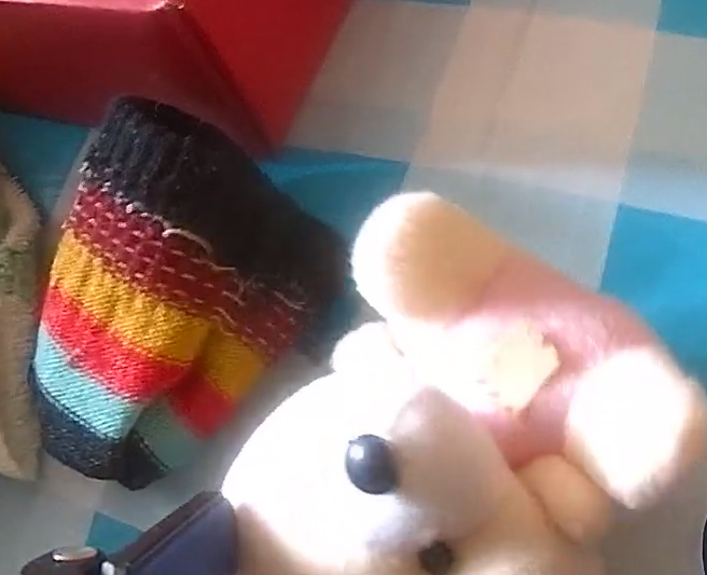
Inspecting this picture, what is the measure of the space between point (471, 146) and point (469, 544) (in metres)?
0.124

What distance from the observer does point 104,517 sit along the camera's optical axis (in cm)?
20.1

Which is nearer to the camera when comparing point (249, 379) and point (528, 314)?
point (528, 314)

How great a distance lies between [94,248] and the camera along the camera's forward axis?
0.181 m

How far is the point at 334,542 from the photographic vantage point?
0.115 meters

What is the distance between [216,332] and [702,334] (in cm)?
11.1

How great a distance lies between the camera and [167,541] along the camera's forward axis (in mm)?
106

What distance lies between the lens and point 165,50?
0.597ft

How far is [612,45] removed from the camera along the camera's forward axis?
21.1 centimetres

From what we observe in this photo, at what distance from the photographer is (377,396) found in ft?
0.395

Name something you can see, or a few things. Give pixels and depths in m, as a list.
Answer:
- white plush bunny (455, 534): 0.112 m

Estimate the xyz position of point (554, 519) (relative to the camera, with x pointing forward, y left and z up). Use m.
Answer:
(0.114, -0.029, -0.035)

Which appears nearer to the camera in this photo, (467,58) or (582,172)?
(582,172)

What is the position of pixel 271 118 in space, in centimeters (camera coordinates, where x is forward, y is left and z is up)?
(21.4, 2.3, 4.6)

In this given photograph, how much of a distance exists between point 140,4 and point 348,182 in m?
0.075

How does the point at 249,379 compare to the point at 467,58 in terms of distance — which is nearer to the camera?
the point at 249,379

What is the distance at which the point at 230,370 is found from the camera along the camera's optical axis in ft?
0.595

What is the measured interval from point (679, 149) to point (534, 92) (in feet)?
0.141
